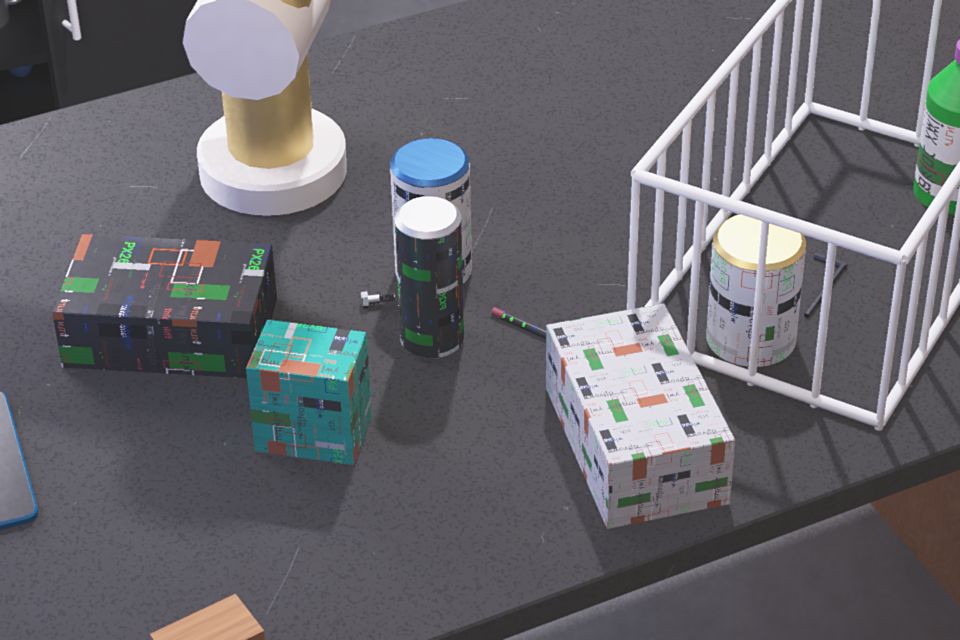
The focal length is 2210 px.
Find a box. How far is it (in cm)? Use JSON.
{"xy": [638, 415], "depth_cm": 166.9}
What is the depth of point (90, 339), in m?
1.799
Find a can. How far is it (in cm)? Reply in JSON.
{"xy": [742, 287], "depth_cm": 175.5}
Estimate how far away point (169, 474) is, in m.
1.725
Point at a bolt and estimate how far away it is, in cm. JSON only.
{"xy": [375, 299], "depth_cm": 187.2}
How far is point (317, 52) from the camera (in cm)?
217.7
